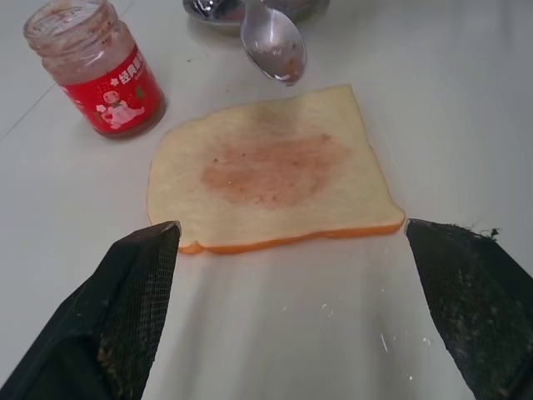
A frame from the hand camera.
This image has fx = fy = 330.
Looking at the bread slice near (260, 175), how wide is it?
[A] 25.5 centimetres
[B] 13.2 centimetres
B
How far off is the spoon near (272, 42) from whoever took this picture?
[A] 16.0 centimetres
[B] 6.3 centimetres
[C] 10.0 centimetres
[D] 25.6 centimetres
A
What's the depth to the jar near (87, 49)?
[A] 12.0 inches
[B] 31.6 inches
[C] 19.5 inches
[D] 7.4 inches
D
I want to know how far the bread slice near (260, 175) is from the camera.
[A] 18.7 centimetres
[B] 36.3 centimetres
A
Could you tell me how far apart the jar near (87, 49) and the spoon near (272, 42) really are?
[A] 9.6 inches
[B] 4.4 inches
B
